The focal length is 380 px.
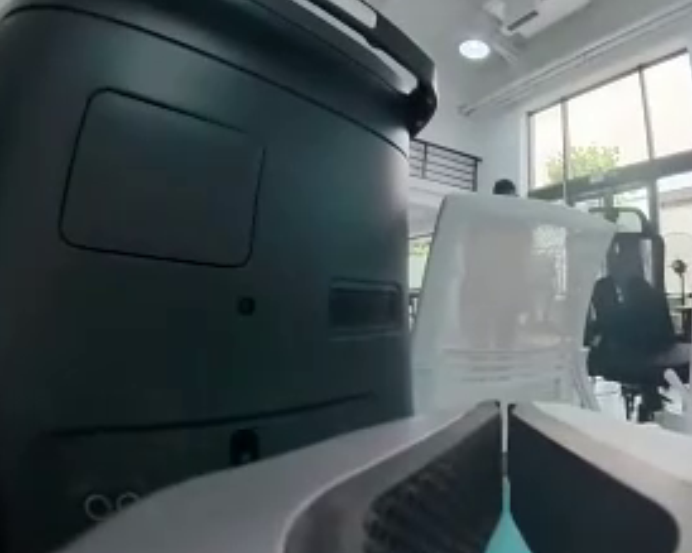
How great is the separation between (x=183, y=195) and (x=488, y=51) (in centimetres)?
654.6

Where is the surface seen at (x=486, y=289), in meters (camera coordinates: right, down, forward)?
(0.251, 0.027, 0.668)

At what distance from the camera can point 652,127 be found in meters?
3.967

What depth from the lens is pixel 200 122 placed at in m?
0.328

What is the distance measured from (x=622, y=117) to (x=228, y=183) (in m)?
6.278

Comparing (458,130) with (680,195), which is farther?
(458,130)

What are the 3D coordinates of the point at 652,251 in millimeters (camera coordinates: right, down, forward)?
(1472, -88, 1453)

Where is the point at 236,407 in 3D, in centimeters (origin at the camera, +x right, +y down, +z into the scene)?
(-9.9, 11.4, 34.9)

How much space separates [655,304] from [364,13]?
5.755ft

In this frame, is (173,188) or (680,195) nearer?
(173,188)

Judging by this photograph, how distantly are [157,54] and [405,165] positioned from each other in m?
0.330

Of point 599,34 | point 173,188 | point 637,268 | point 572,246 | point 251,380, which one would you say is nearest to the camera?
point 173,188

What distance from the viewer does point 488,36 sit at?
521.4 centimetres

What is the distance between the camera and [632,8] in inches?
133.95

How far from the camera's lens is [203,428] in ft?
1.090

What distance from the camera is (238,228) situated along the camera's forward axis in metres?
0.352

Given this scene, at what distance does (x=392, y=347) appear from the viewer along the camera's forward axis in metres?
0.481

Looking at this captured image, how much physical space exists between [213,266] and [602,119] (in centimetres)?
642.9

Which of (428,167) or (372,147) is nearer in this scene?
(372,147)

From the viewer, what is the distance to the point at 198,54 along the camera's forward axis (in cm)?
32.1

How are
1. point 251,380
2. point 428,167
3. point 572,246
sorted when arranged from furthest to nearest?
point 428,167 > point 572,246 > point 251,380

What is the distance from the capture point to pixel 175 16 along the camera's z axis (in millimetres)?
306

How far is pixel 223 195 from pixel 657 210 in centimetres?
574.5
